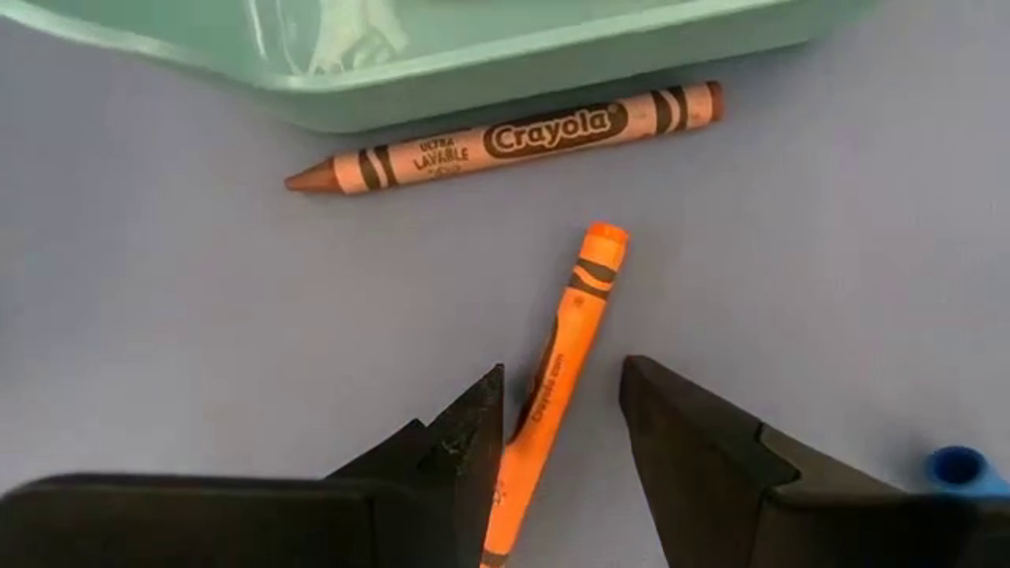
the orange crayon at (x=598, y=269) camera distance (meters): 0.097
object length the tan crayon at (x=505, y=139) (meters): 0.087
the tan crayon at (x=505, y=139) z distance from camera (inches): 3.9
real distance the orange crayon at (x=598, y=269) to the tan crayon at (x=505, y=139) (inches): 1.2
